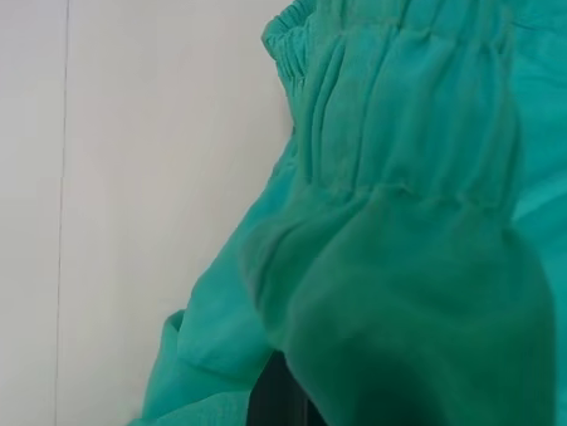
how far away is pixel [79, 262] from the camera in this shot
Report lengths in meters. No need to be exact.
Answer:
Looks like 0.28 m.
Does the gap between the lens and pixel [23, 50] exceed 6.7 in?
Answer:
Yes.
